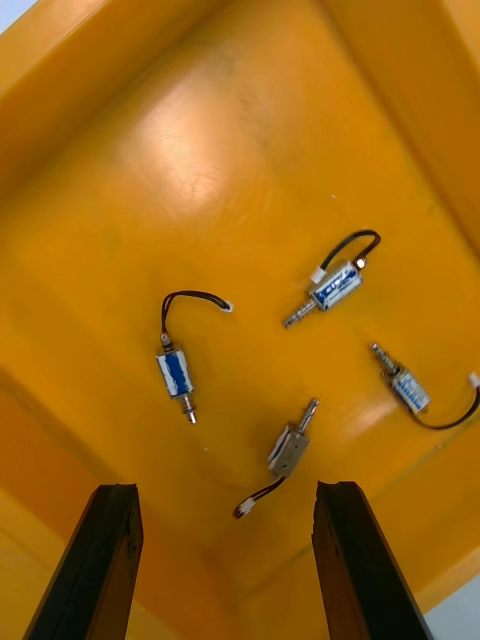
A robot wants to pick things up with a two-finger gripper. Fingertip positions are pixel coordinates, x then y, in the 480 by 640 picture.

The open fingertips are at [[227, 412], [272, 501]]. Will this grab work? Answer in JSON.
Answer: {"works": false, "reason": "slips"}

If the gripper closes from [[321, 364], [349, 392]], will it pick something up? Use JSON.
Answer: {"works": false, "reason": "misses"}

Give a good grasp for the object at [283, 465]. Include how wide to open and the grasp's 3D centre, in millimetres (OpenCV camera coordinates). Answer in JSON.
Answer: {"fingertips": [[270, 419], [318, 441]], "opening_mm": 37, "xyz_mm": [42, 78, 254]}

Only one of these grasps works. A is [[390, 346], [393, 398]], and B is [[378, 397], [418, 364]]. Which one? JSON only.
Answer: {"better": "B", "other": "finger_hits_object"}

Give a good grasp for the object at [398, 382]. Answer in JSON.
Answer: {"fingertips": [[370, 390], [413, 354]]}

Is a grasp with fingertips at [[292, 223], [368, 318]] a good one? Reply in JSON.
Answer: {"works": true}

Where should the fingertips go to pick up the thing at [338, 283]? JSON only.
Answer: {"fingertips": [[299, 243], [353, 307]]}

